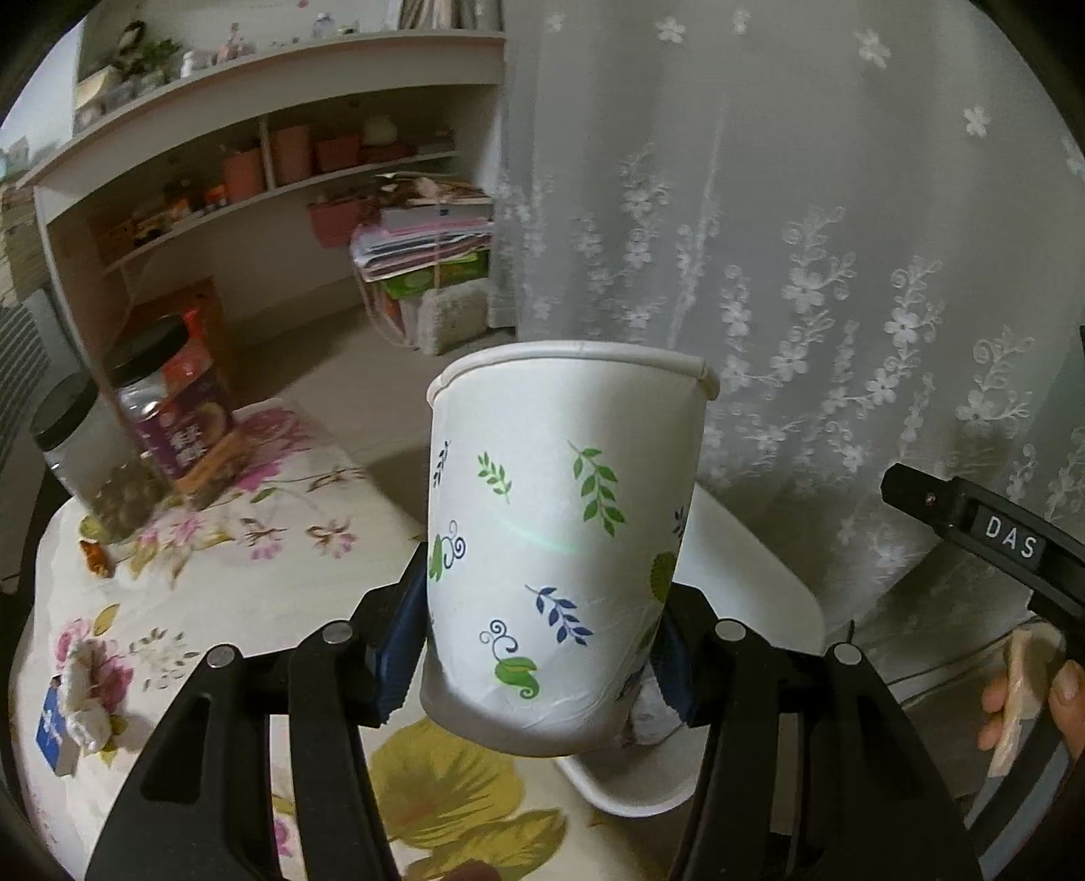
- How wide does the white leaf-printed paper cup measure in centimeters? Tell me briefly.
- About 5.3 centimetres.
